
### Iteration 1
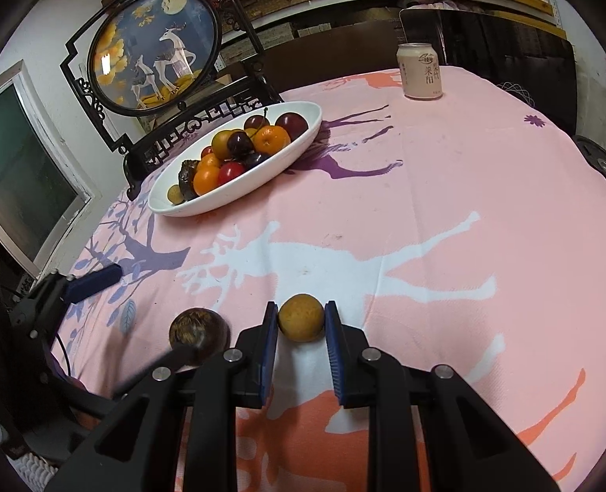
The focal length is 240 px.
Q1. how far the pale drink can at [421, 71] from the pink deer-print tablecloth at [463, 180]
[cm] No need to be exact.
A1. ~22 centimeters.


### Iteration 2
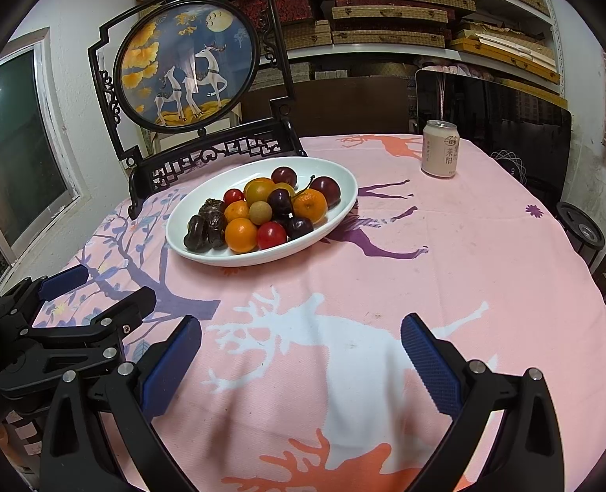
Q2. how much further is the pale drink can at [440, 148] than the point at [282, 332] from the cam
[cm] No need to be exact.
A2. ~13 centimeters.

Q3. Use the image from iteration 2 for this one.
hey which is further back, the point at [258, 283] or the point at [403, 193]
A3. The point at [403, 193].

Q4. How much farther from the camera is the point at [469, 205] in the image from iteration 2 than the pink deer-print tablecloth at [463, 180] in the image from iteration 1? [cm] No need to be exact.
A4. 12 centimeters.

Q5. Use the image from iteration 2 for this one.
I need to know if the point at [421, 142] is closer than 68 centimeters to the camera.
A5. Yes.

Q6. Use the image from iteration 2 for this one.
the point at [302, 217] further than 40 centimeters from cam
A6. No.

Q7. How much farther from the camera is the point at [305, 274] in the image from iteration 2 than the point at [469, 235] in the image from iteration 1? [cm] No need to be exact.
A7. 10 centimeters.

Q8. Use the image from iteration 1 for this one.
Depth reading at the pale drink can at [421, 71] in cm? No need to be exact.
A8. ~25 centimeters.

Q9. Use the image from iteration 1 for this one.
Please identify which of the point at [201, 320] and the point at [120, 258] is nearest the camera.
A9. The point at [201, 320].

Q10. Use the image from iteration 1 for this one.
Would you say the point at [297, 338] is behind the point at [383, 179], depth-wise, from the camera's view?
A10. No.

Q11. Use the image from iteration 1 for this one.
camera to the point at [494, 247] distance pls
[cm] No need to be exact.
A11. ~11 centimeters.

